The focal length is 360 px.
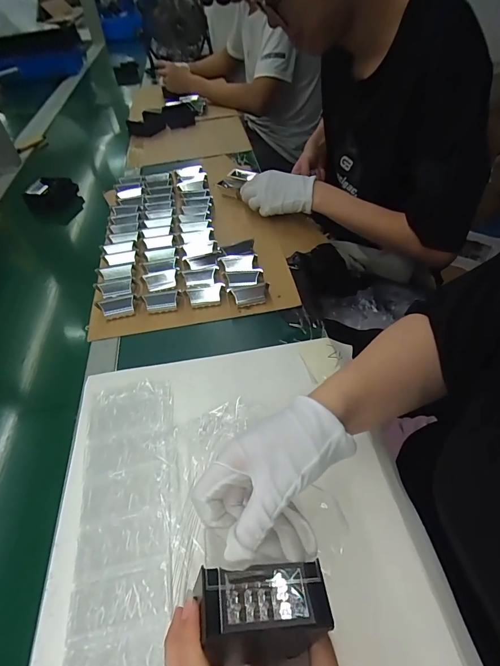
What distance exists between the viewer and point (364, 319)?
2.727ft

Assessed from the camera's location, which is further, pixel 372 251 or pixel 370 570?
pixel 372 251

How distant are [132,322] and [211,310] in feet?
0.417

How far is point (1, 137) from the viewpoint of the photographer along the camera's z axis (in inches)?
45.46

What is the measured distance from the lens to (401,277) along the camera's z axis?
83.4 cm

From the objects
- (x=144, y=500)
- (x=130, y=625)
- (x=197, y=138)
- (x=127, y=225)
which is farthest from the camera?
(x=197, y=138)

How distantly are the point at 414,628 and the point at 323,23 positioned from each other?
35.80 inches

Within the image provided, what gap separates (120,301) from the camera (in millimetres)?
588

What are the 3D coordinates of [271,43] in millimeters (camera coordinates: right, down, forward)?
(86, -1140, 1429)

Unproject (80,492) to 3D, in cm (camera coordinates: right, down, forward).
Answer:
(-17.7, 16.7, 38.1)

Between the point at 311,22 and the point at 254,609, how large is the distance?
889mm

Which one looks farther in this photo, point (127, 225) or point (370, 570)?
point (127, 225)

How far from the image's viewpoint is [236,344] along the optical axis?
1.729ft

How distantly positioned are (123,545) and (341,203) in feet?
2.054

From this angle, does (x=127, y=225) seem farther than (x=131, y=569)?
Yes

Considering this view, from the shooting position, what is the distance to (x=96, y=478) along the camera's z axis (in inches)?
15.33

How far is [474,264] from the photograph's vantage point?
6.512 feet

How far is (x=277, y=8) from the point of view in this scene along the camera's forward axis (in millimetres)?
666

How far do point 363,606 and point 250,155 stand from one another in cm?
104.2

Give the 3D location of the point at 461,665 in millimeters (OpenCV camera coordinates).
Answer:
(169, 265, 290)

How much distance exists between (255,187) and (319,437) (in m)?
0.594

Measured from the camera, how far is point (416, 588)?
317 mm

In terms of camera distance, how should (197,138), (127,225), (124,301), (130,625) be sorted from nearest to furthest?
(130,625), (124,301), (127,225), (197,138)
